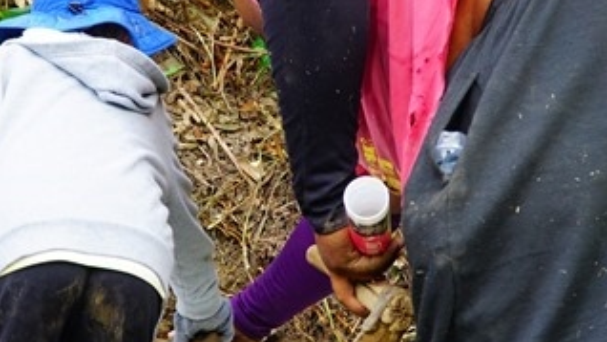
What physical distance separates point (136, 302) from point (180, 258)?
1.68 ft

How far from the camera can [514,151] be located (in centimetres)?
163

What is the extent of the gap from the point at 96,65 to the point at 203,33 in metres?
1.80

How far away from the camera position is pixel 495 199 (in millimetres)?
1625

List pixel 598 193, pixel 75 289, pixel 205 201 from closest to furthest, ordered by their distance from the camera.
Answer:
pixel 598 193
pixel 75 289
pixel 205 201

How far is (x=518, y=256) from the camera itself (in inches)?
64.4

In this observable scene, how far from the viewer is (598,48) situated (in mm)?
1601

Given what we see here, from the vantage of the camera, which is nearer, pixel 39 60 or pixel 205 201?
pixel 39 60

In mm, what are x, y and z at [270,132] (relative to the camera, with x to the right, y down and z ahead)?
(-107, -121, 4052)

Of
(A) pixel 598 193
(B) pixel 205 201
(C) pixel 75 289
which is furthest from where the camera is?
(B) pixel 205 201

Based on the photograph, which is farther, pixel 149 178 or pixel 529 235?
pixel 149 178

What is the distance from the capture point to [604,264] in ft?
5.29

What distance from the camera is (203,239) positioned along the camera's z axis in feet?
9.29

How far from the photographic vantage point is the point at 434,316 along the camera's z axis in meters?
1.71

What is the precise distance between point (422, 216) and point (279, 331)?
1861 mm

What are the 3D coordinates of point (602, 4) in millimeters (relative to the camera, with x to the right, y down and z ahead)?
(370, -206, 1611)

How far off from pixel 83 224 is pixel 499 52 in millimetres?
919

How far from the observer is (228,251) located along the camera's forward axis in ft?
12.2

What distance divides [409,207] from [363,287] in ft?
1.80

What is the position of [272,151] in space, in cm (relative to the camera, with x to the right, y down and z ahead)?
(-10, -6, 400)

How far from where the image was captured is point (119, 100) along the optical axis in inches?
95.4

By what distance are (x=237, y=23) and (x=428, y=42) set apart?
2492 millimetres

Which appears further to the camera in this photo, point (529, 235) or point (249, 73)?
point (249, 73)
